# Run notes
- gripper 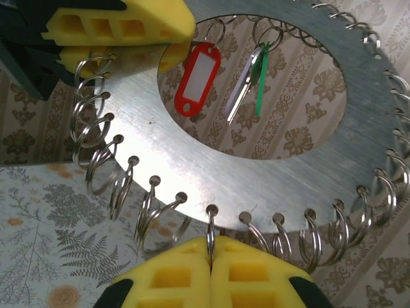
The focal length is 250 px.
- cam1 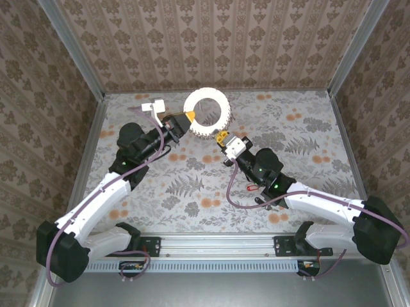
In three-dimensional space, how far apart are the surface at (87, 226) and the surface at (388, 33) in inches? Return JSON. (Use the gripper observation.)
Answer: {"result_in": 27}
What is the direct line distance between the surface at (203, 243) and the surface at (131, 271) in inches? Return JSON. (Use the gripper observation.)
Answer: {"result_in": 1}
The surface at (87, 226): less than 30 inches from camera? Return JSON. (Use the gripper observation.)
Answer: {"result": true}
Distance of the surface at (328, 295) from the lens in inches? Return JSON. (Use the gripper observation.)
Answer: {"result_in": 21}
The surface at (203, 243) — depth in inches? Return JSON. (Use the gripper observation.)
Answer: {"result_in": 3}
